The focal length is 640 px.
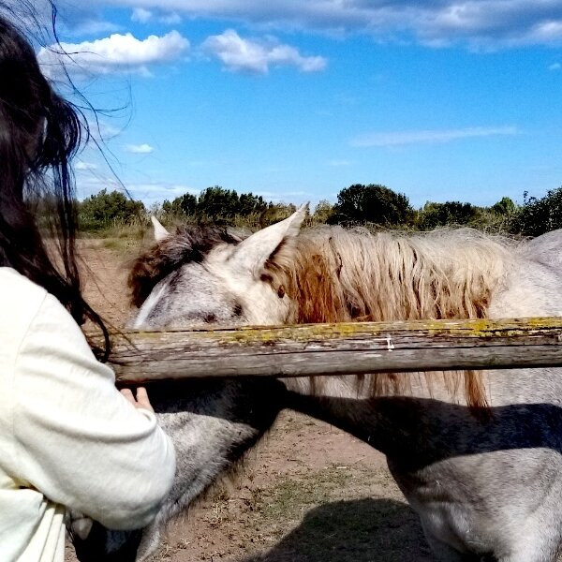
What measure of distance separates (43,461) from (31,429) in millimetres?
71

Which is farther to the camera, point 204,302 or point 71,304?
point 204,302

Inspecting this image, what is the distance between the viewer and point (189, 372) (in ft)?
7.22

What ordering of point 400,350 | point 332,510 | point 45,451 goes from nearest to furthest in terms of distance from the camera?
point 45,451 → point 400,350 → point 332,510

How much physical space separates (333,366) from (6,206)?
4.47ft

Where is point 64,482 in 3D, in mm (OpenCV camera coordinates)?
(-377, 351, 1113)

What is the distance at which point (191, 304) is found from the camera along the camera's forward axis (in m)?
2.43

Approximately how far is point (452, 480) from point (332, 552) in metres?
2.29

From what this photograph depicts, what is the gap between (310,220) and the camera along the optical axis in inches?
146

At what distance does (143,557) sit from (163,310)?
0.94 meters

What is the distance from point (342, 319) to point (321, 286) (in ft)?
0.52

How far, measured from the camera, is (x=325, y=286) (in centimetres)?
256

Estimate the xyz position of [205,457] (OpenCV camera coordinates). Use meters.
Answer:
(-0.29, 0.68, 2.46)

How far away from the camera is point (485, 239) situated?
2.87 meters

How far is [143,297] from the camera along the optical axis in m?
2.69

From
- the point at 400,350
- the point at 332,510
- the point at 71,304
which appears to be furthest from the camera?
the point at 332,510

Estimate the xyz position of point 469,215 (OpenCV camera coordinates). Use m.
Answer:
(4.49, -1.55, 15.23)

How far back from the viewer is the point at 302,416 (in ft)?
24.4

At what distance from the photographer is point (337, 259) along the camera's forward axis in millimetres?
2604

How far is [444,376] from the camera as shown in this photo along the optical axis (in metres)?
2.60

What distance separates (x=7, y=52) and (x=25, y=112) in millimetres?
118

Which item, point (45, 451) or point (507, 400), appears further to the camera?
point (507, 400)

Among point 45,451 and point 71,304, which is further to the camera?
point 71,304
